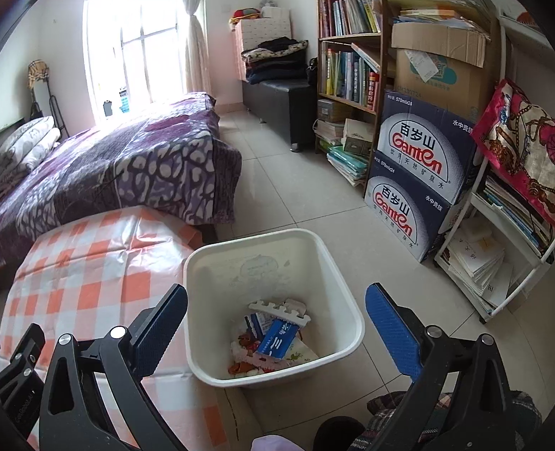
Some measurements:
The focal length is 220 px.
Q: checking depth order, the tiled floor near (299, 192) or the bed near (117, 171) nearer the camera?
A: bed
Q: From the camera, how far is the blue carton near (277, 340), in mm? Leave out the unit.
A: 387
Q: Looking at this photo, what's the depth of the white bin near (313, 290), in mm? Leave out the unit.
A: 401
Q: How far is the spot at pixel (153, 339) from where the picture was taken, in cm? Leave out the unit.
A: 6.8
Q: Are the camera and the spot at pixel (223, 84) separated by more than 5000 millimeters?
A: Nope
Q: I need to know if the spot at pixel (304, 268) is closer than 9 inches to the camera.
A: Nope
